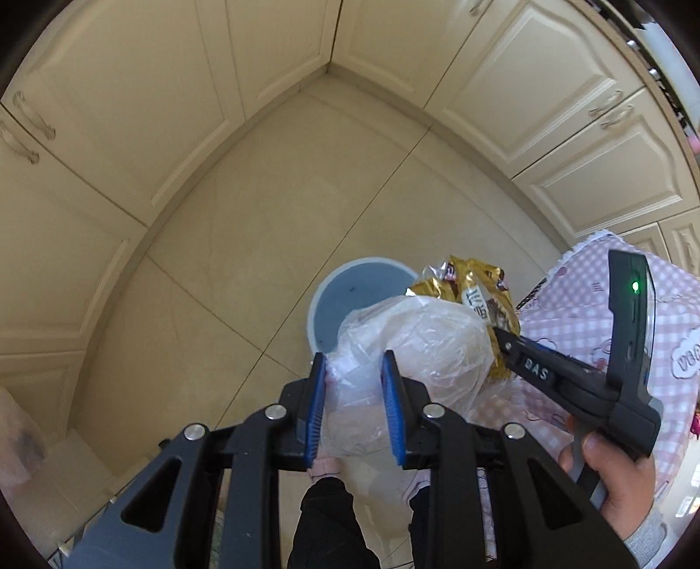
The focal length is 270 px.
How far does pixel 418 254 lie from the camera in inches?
31.22

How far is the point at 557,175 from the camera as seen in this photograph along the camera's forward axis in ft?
2.10

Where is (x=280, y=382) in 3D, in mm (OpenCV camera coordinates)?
(-192, 242, 676)

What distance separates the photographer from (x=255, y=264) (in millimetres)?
704

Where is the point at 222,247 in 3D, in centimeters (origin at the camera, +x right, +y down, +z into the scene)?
(-36.8, -12.5, 69.3)

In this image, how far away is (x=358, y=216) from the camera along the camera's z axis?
774 mm

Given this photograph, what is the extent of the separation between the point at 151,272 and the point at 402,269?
2.334 ft

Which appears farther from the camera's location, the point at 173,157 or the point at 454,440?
the point at 173,157

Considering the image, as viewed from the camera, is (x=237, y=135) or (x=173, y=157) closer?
(x=173, y=157)

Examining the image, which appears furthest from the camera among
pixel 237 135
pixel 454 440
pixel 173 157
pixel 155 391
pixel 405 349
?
pixel 237 135

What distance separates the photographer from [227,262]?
0.69 metres

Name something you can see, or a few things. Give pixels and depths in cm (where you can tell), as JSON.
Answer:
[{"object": "light blue bin", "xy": [350, 297]}, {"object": "gold bag", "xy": [477, 297], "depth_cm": 22.2}, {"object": "crumpled clear plastic bag", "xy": [420, 346]}]

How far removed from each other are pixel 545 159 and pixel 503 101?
0.23 metres

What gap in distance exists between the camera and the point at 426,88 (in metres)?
0.68

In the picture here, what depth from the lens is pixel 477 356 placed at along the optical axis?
0.15 m

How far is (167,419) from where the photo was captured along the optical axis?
0.60 metres

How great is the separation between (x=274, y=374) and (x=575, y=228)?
1.17 m

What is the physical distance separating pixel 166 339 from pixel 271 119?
2.597ft
